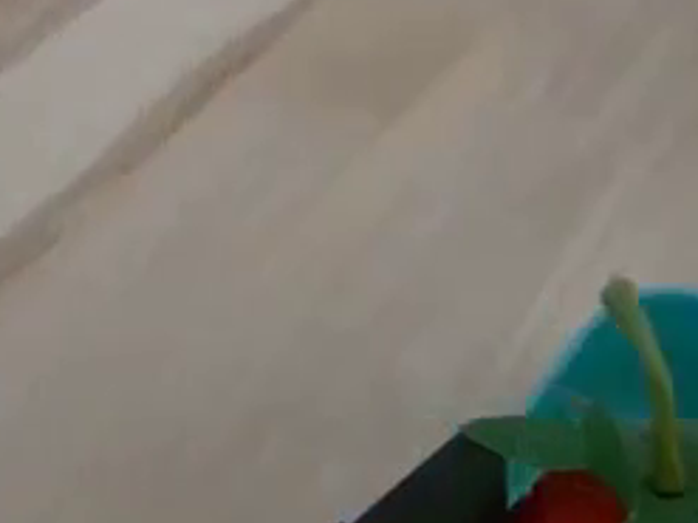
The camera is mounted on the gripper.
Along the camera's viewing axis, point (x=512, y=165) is 11 in out.
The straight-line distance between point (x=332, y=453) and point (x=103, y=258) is 3 in.
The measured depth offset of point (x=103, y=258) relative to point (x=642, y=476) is 7 in.
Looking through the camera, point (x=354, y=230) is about 11 in away.
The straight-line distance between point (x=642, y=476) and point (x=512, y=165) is 8 in.
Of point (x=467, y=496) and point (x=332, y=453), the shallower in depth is point (x=467, y=496).
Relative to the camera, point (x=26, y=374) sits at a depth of 10 in.
